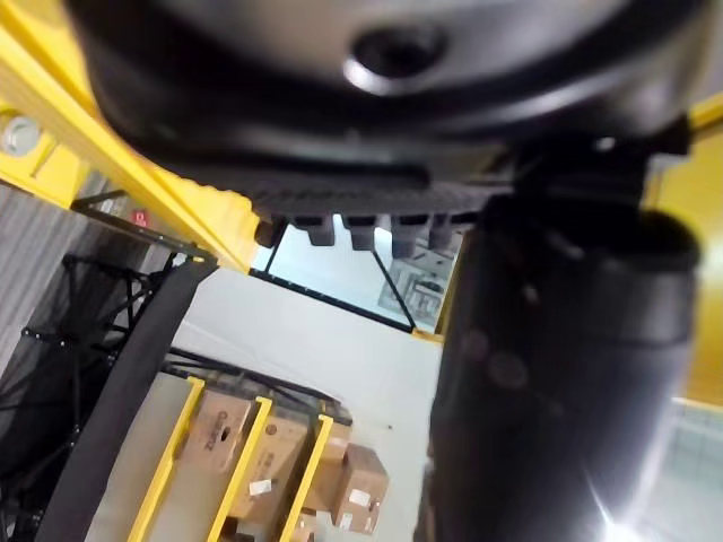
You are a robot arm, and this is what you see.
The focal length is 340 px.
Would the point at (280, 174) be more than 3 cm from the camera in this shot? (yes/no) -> Yes.
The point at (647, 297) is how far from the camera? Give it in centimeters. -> 4
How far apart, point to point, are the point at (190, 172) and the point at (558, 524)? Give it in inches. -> 3
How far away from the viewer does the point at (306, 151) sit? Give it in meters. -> 0.05
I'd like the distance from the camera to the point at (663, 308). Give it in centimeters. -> 4
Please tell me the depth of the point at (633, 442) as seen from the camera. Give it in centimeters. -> 5
